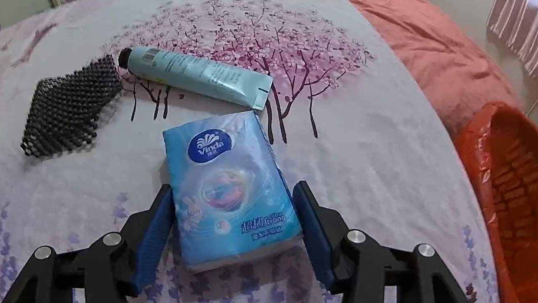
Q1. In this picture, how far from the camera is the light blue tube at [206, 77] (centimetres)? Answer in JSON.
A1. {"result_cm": 15.1}

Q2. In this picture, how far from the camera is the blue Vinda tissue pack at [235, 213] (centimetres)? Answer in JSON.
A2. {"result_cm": 9.3}

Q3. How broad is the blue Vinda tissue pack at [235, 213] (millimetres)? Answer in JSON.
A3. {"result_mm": 45}

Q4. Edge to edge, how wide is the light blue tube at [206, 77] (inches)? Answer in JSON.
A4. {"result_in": 0.9}

